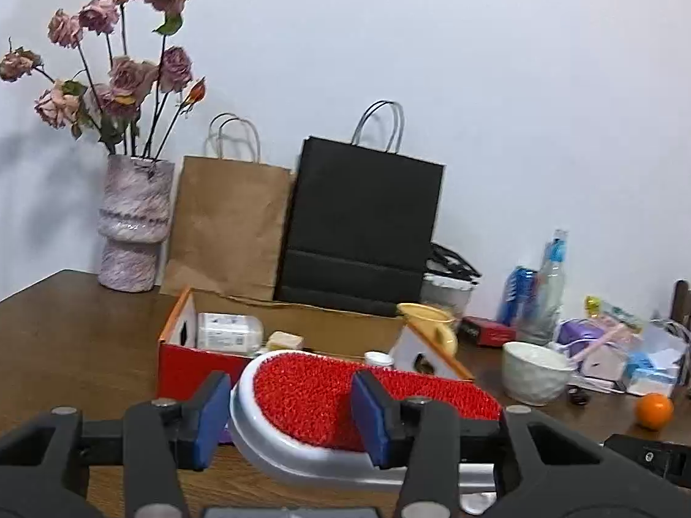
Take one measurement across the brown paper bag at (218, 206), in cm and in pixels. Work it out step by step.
Physical size ≈ 20.9 cm
Opposite edges: (176, 200), (284, 217)
Apparent size = √((284 - 176)² + (217 - 200)²) = 109 px
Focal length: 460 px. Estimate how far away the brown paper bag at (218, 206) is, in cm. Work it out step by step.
Depth = focal length · physical size / apparent size = 460 · 20.9 / 109 = 88.2 cm
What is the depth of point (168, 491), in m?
0.066
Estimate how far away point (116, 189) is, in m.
0.742
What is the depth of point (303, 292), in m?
0.804
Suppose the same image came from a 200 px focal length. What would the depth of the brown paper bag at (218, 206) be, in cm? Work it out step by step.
Depth = focal length · physical size / apparent size = 200 · 20.9 / 109 = 38.3 cm
